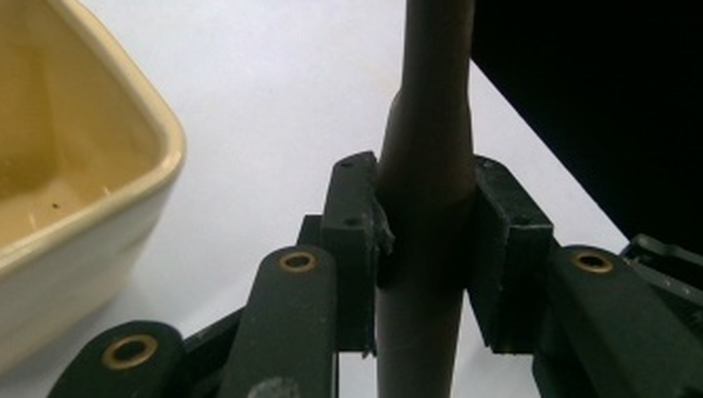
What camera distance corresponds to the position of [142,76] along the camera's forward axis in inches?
5.18

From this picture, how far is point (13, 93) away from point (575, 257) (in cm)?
18.5

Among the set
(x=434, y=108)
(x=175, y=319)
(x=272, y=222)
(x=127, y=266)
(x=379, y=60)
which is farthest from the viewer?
(x=379, y=60)

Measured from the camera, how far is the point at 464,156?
85 millimetres

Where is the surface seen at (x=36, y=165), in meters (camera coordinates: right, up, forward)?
(-0.132, 0.014, 0.195)

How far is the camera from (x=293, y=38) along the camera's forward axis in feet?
1.122

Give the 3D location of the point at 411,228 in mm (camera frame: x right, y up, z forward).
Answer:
(12, -6, 89)

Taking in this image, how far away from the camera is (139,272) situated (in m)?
0.215

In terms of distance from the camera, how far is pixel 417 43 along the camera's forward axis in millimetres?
77

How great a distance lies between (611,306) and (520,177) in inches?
14.58

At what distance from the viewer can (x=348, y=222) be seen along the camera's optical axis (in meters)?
0.081

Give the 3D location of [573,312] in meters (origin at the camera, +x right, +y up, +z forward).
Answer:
(0.032, -0.016, 0.064)

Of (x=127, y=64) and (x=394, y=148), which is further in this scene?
(x=127, y=64)

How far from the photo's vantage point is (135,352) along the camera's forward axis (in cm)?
6.2

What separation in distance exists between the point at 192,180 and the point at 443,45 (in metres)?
0.200

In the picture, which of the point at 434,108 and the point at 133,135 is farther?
the point at 133,135

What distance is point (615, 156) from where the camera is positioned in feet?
2.348

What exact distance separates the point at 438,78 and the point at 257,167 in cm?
20.8

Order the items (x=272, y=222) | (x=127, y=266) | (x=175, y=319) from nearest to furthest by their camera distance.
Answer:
(x=127, y=266)
(x=175, y=319)
(x=272, y=222)

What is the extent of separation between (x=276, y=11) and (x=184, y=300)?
0.230m

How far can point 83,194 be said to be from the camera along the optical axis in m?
0.200

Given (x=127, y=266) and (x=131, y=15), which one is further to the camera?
(x=131, y=15)

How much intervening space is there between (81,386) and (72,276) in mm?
88
